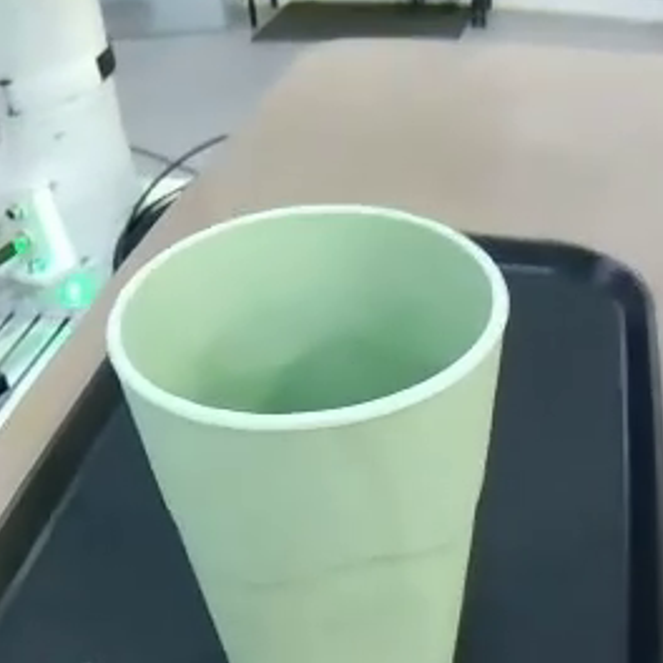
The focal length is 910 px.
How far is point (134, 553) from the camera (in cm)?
36.2
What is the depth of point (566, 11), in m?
3.610
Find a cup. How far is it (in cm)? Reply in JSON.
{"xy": [307, 352], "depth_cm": 25.0}
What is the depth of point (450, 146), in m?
0.626
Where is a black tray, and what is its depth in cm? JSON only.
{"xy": [76, 581], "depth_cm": 35.2}
